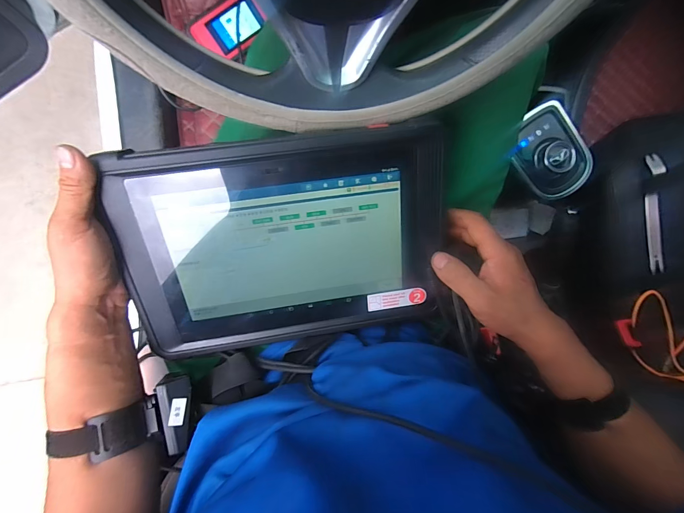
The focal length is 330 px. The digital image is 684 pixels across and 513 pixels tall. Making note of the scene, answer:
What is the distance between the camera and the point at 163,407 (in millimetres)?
311

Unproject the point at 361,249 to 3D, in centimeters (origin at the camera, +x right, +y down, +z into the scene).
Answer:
(2.0, -0.7, 33.1)

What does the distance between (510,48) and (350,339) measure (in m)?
0.298

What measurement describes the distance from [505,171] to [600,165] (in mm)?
248

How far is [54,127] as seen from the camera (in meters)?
0.969

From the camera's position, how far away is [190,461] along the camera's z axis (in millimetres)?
289

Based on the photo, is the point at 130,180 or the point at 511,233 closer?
the point at 130,180

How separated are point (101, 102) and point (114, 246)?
0.574 m

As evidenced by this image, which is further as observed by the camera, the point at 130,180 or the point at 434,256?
the point at 434,256

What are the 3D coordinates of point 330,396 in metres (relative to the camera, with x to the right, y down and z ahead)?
(-0.010, 0.122, 0.288)

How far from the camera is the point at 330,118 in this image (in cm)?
29.3

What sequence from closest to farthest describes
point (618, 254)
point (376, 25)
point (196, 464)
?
point (376, 25) < point (196, 464) < point (618, 254)

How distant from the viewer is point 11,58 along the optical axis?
0.572 m

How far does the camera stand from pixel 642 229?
1.851 ft

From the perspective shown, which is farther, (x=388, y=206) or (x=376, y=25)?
(x=388, y=206)

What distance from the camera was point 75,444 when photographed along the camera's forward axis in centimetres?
26.8

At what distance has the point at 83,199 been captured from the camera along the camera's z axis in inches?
10.02

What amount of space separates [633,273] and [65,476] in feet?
2.579

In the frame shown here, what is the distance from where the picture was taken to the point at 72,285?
264 millimetres

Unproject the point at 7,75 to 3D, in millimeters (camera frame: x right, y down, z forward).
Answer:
(-588, -318, 583)

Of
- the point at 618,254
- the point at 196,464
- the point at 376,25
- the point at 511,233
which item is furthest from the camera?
the point at 511,233

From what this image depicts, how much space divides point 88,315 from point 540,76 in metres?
0.499

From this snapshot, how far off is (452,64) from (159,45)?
22.1 centimetres
